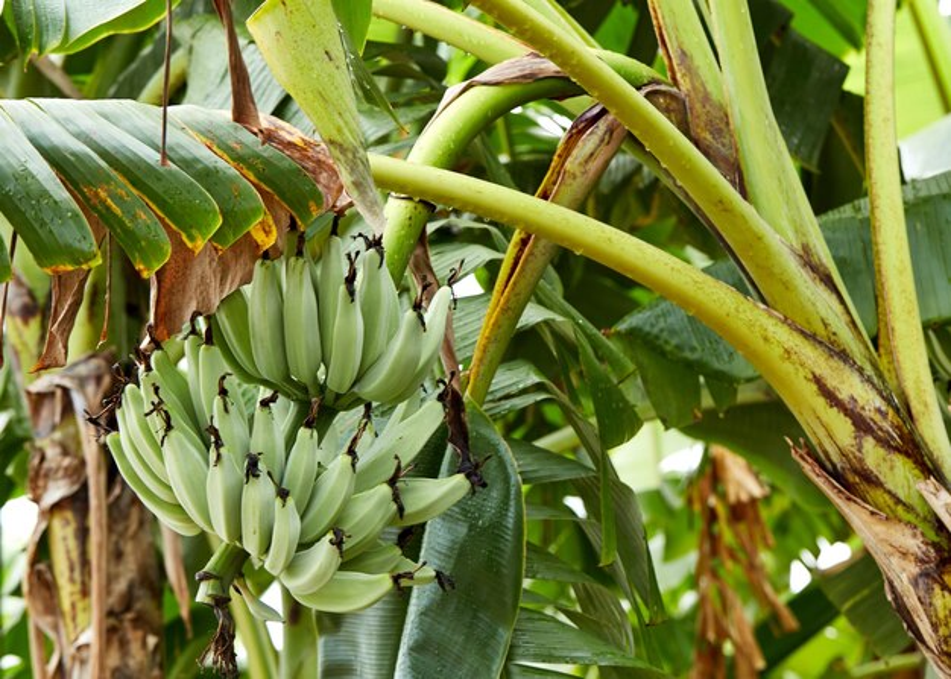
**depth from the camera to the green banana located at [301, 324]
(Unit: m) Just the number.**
1.79

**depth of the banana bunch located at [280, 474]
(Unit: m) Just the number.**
1.76

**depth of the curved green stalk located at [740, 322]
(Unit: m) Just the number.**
2.02

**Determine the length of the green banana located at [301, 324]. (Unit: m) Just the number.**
0.14

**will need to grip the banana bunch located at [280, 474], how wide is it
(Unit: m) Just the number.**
0.35

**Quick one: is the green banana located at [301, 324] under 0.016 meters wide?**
Nope

